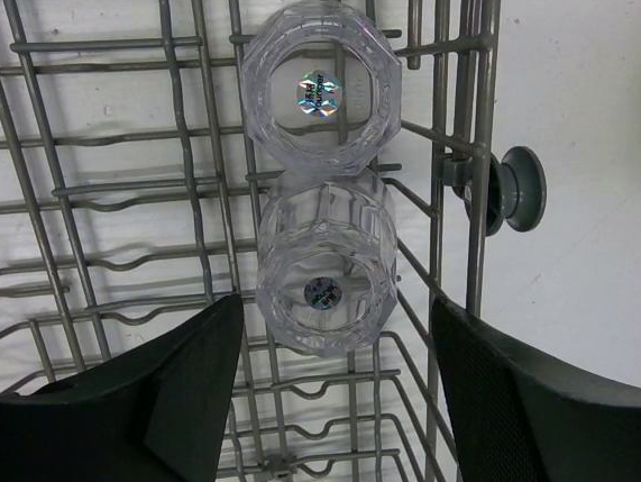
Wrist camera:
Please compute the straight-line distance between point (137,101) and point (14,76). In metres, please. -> 0.048 m.
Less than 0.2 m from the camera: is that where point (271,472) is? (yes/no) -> No.
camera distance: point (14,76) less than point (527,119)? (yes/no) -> Yes.
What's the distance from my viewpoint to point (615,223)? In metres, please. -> 0.247 m.
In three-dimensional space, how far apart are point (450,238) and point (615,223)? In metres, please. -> 0.102 m.
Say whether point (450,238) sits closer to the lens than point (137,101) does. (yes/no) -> No.
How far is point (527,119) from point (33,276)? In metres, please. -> 0.256 m.
